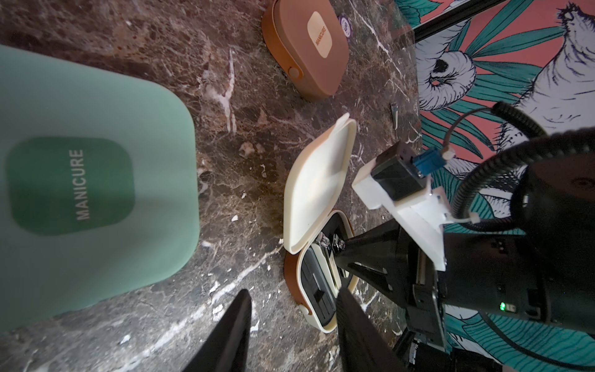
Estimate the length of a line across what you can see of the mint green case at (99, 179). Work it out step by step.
Real size ≈ 10.4 cm
Edge pixels: (99, 69), (99, 300)
Size in the image = 300 - 69 = 231 px
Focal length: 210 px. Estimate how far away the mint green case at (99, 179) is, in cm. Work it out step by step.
Depth = focal length * real size / size in the image = 210 * 10.4 / 231 = 9.5 cm
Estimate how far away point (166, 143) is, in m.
0.121
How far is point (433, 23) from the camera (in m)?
0.632
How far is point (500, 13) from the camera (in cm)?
54.6
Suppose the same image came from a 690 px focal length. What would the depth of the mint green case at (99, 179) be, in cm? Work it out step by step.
Depth = focal length * real size / size in the image = 690 * 10.4 / 231 = 31.1 cm
